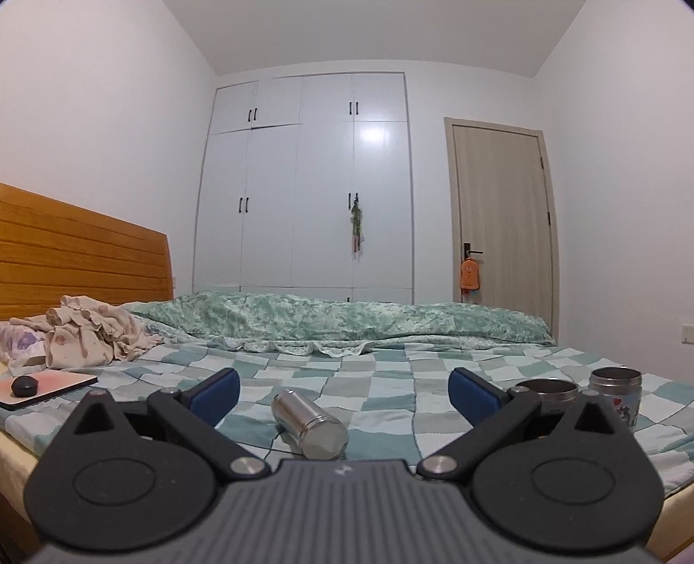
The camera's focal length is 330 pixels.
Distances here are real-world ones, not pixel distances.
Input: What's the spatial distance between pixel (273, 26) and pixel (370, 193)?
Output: ~169.7 centimeters
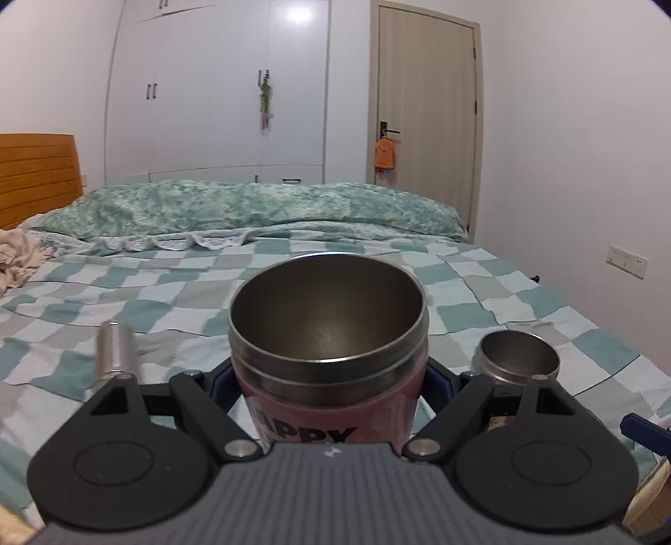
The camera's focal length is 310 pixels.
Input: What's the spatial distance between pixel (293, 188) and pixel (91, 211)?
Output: ~86.6 centimeters
